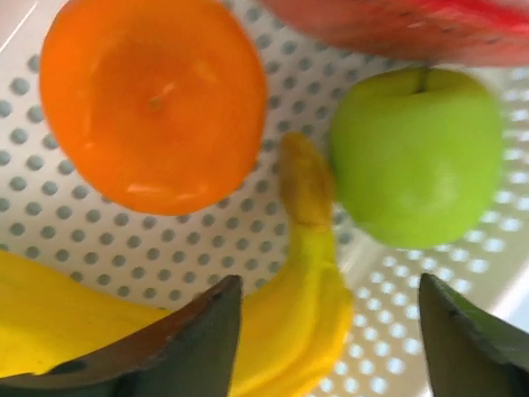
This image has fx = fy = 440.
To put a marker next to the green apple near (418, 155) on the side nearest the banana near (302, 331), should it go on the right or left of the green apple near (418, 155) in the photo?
Left.
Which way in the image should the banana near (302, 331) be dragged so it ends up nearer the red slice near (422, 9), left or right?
Right.
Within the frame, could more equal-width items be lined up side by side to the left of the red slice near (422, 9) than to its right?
Yes.
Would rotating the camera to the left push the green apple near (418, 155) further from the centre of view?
Yes.
